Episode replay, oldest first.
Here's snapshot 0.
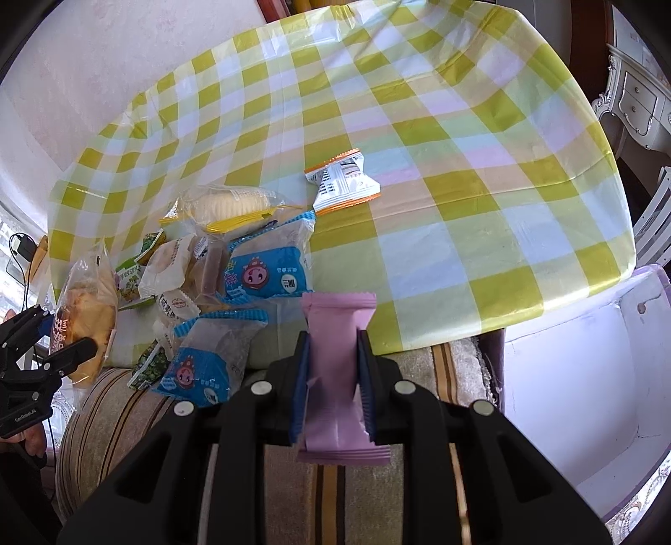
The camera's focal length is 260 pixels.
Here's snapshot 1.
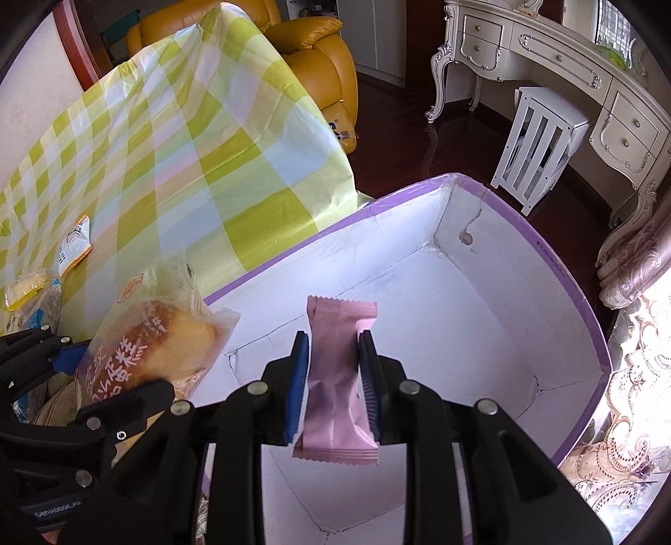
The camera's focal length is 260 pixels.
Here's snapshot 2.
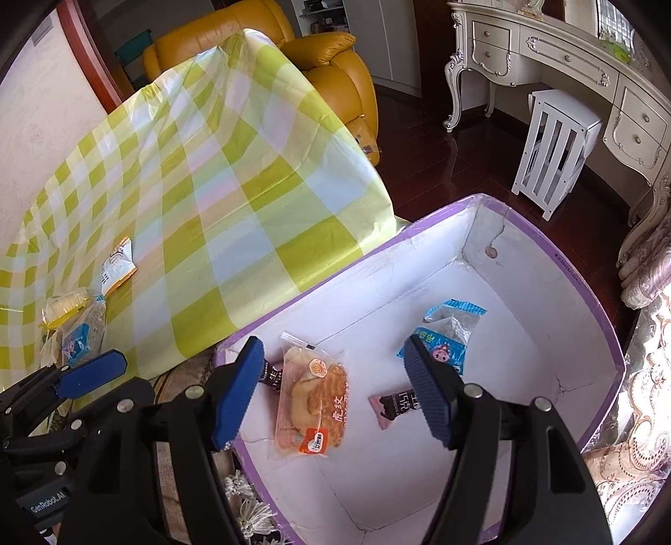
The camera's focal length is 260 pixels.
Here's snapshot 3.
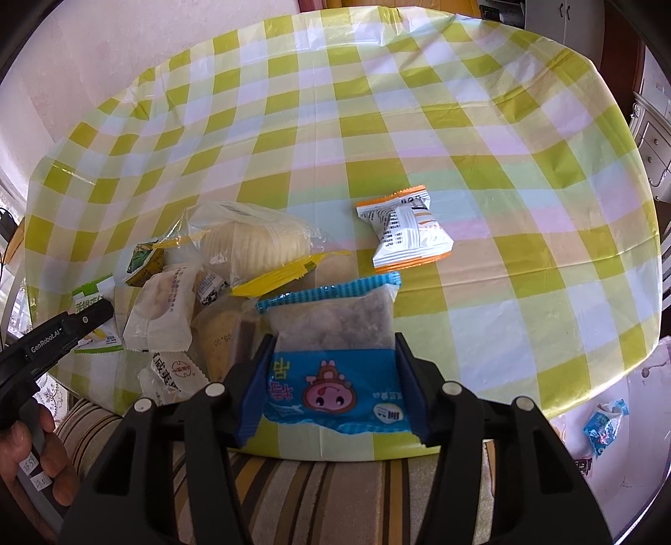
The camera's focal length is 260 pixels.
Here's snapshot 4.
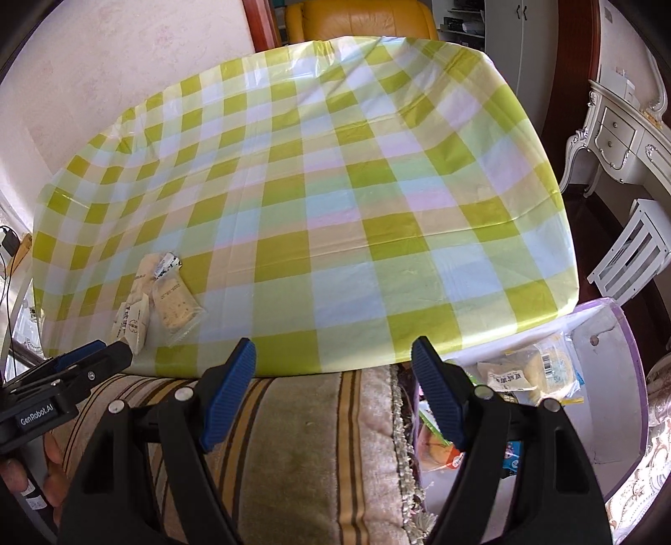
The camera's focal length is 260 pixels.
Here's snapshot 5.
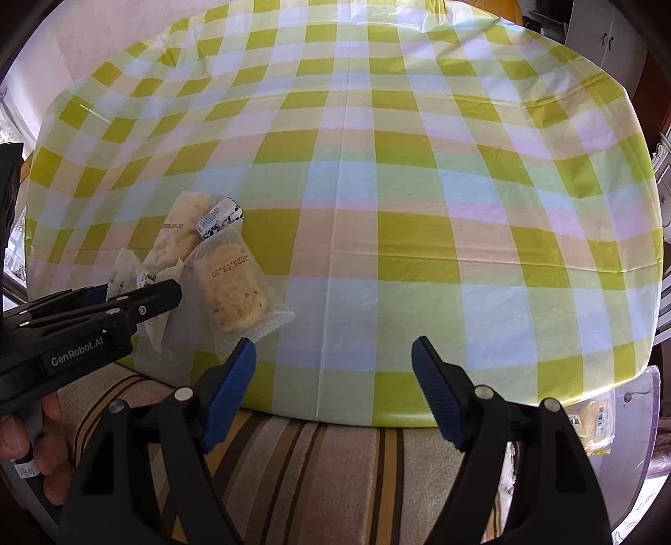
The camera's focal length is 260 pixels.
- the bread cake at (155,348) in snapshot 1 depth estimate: 8.5 centimeters
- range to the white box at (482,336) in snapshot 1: 24.8 centimeters
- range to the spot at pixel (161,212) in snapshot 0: 33.0 centimeters
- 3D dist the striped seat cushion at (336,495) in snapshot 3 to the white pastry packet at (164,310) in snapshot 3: 15.3 centimeters
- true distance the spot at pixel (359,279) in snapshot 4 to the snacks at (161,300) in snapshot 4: 19.9 centimeters
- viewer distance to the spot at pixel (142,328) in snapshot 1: 8.5 centimeters
